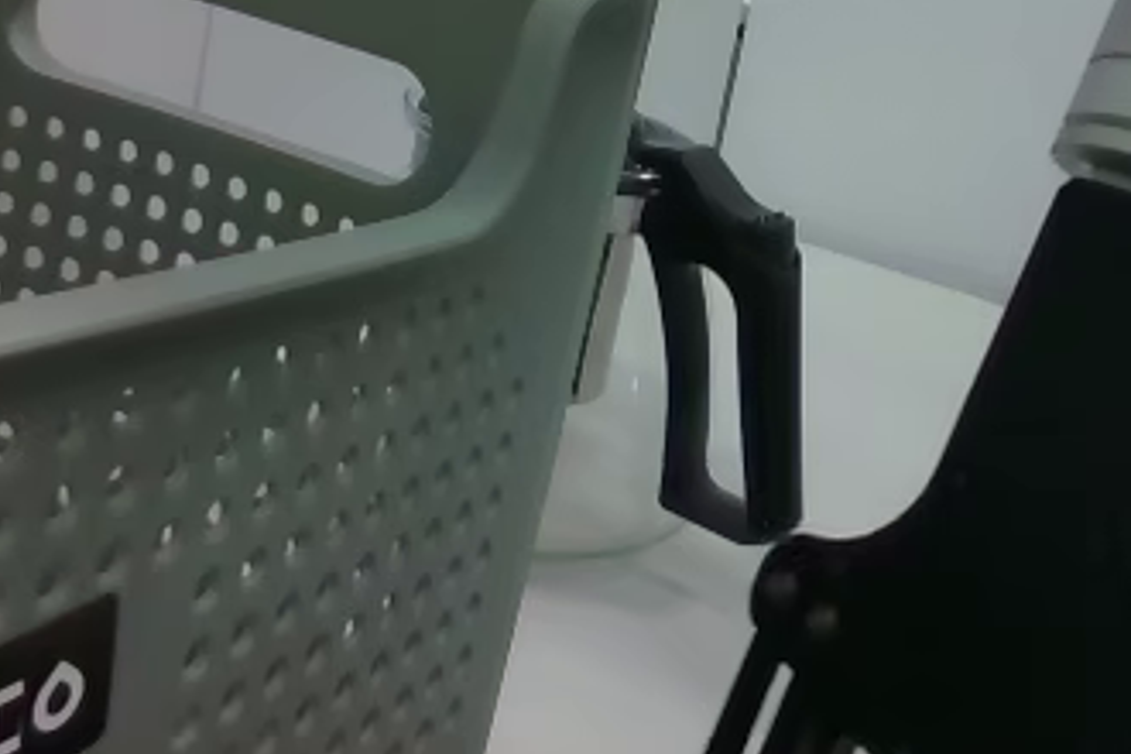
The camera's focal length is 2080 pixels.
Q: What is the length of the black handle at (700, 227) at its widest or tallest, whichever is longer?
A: 10.8 cm.
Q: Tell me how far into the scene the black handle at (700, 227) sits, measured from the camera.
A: 56.1 cm.
